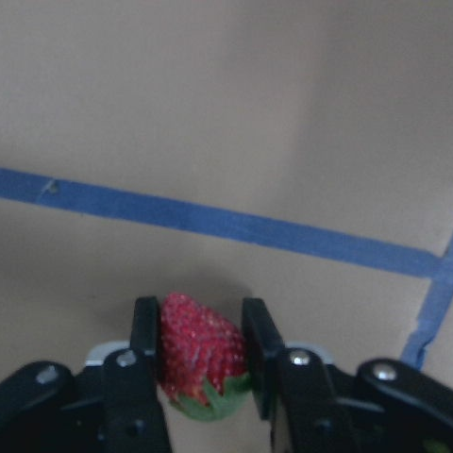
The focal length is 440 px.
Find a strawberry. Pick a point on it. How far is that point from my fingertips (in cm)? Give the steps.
Where the fingertips would meet: at (200, 331), depth ≈ 15.9 cm
Strawberry: at (204, 377), depth ≈ 12.7 cm
Forward = object depth - fingertip depth = 12.7 - 15.9 = -3.2 cm
Right of the fingertips ≈ -0.1 cm
Down from the fingertips ≈ 0.5 cm
Total distance = sqrt(forward^2 + right^2 + down^2) = sqrt((-3.2)^2 + (-0.1)^2 + 0.5^2) = 3.2 cm
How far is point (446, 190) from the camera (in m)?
0.14
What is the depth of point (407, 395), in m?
0.10
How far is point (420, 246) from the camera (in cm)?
14.8
